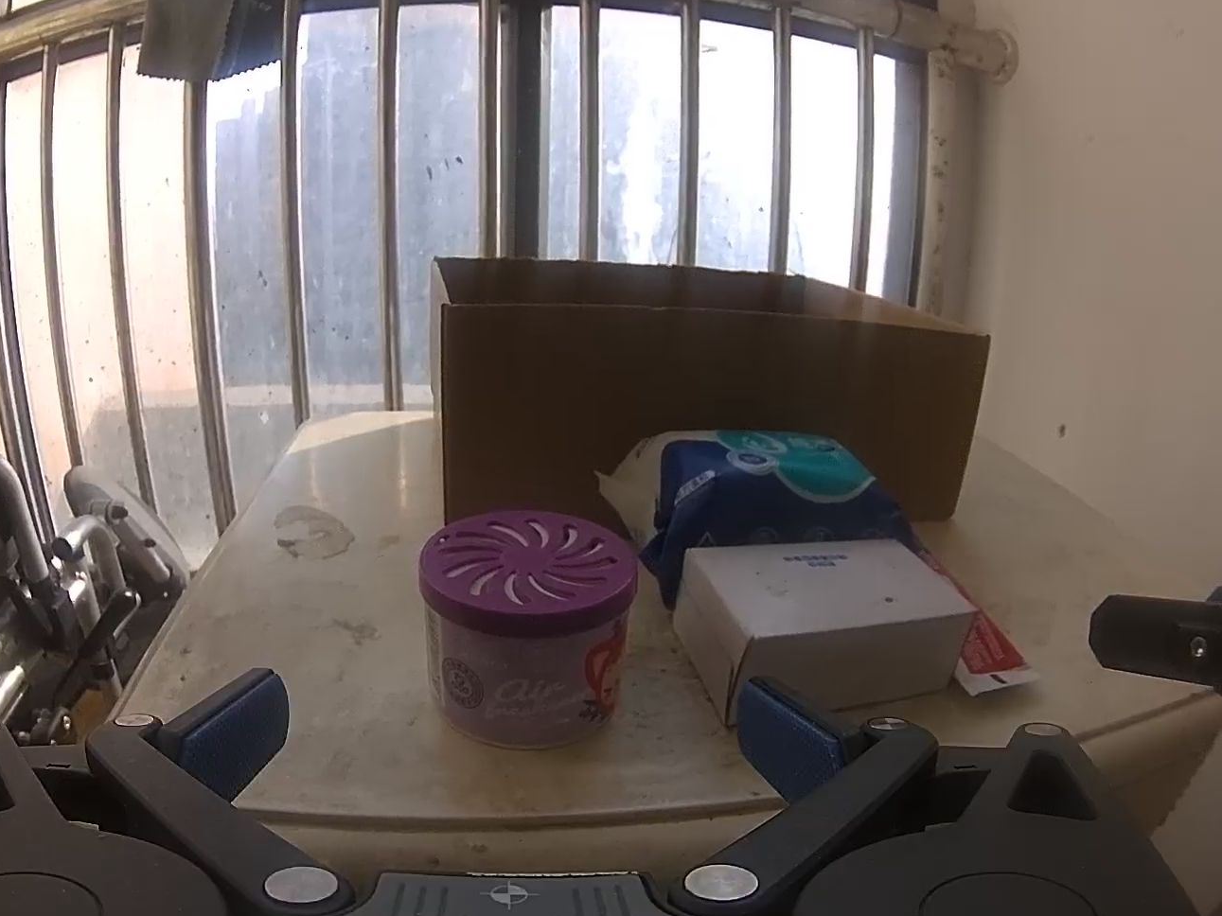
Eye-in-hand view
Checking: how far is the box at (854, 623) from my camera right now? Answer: Approx. 20.7 centimetres.
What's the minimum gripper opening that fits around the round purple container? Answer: Approx. 5.7 centimetres.
